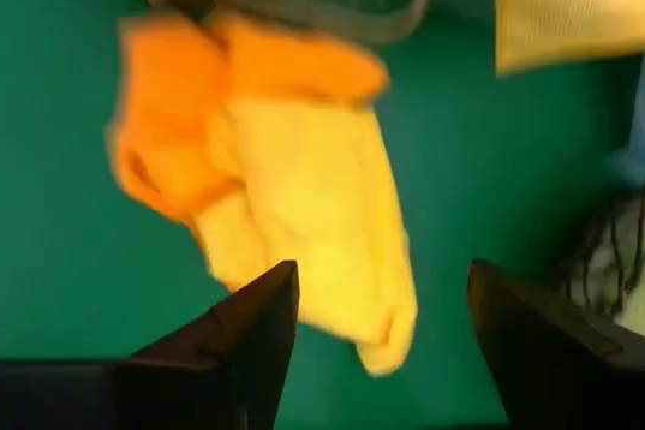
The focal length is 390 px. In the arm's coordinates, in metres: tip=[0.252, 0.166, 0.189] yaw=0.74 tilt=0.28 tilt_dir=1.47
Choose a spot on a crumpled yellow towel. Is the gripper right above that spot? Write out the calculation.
Crumpled yellow towel: at (316, 203)
Spot straight below the gripper: (317, 202)
Error right in the picture: about -0.001 m
Error up in the picture: about -0.001 m
Picture right, in the arm's axes = (cos(yaw), sin(yaw)) = (cos(0.74), sin(0.74)) = (0.738, 0.674)
Picture up, in the arm's axes = (-sin(yaw), cos(yaw)) = (-0.674, 0.738)
Move = error right * picture right + error up * picture up = -0.001 * (0.738, 0.674) + (-0.001) * (-0.674, 0.738) = (0.000, -0.001) m
New position = tip + move = (0.252, 0.166) + (0.000, -0.001) = (0.252, 0.165) m
Length of the move = sqrt(0.000^2 + (-0.001)^2) = 0.001 m
Lined up (within 0.02 m)? 0.001 < 0.02, so yes
